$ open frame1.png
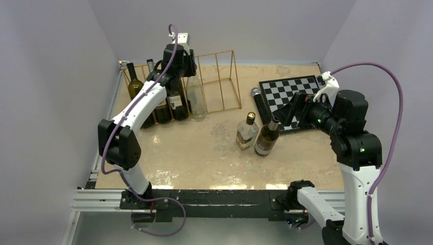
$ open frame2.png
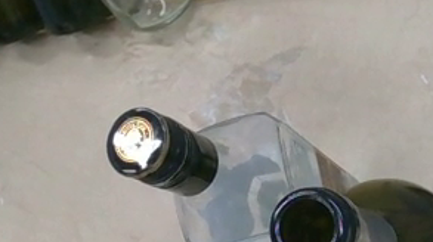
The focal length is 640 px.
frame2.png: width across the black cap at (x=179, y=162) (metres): 0.027
